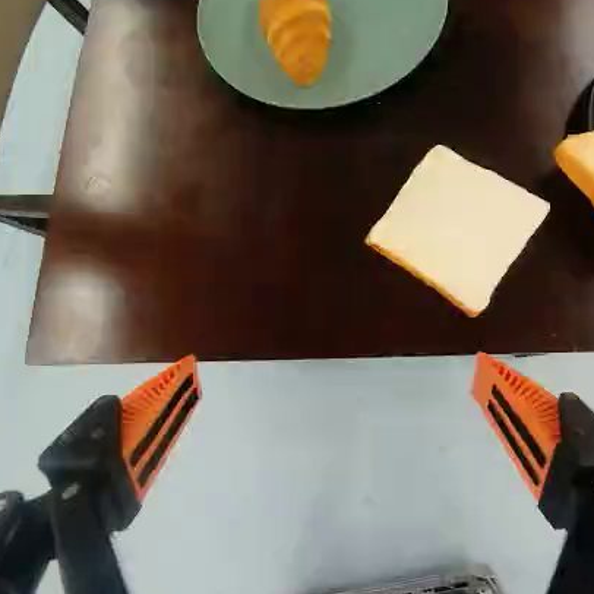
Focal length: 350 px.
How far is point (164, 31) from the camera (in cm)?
37.5
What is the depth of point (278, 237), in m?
0.31
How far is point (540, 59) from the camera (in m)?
0.33
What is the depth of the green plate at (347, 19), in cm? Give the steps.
Actual size ≈ 24.9 cm
Edge pixels: (198, 19), (444, 19)
Apparent size = 444 - 198 = 246 px
Depth = focal length × actual size / apparent size = 350 × 24.9 / 246 = 35.4 cm
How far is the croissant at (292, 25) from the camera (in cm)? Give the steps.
Actual size ≈ 6.5 cm
Edge pixels: (261, 25), (329, 25)
Apparent size = 329 - 261 = 68 px
Depth = focal length × actual size / apparent size = 350 × 6.5 / 68 = 33.5 cm
